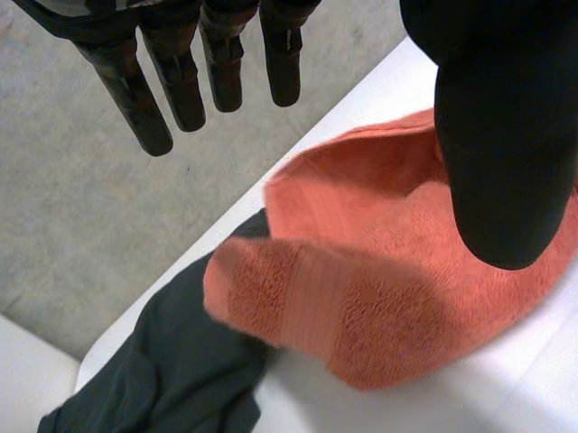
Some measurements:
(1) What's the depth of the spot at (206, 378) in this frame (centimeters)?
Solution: 24.5
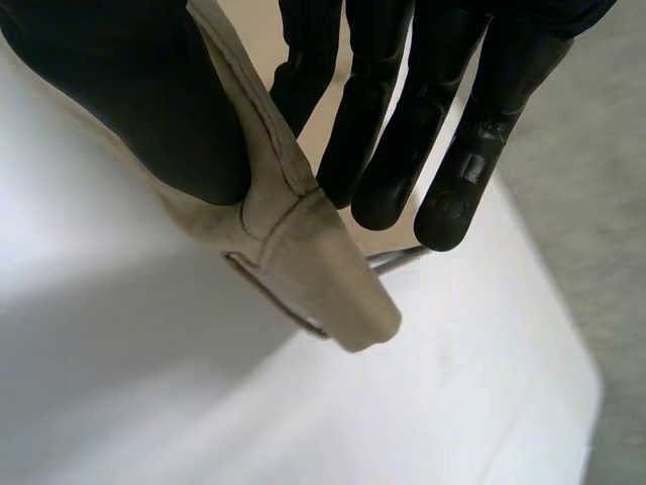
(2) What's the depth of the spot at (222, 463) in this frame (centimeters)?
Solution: 23.2
